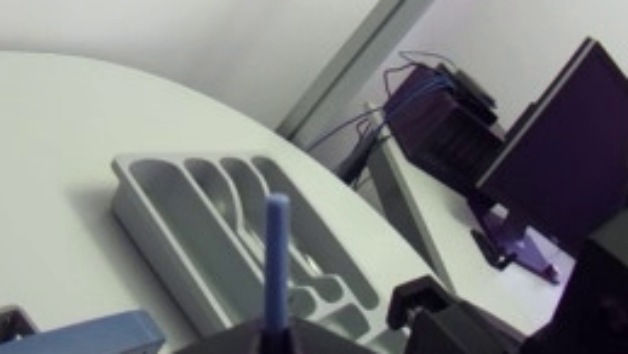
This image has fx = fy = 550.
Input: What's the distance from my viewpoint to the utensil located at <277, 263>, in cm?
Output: 10.8 cm
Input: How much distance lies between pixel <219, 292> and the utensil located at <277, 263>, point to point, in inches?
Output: 18.9 in
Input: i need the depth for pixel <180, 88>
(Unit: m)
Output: 0.888 m
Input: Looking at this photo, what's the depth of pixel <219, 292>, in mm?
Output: 566 mm
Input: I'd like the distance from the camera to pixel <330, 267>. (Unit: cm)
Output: 71.1 cm
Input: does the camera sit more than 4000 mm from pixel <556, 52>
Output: no
